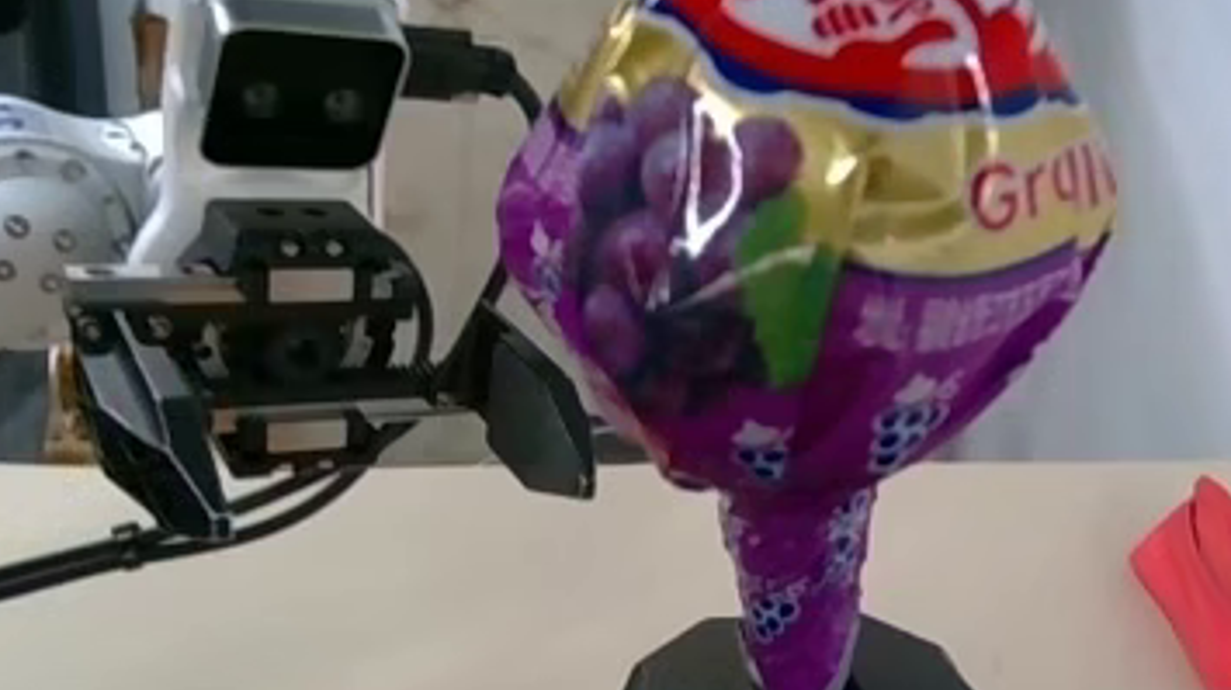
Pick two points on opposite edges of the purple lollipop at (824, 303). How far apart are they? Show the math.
Physical size ≈ 2.9 cm
Endpoints: (531, 127), (988, 402)
Size in the image = √((988 - 531)² + (402 - 127)²) = 533 px
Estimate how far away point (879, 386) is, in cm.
6.8
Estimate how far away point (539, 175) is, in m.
0.074
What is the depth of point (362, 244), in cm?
30.9
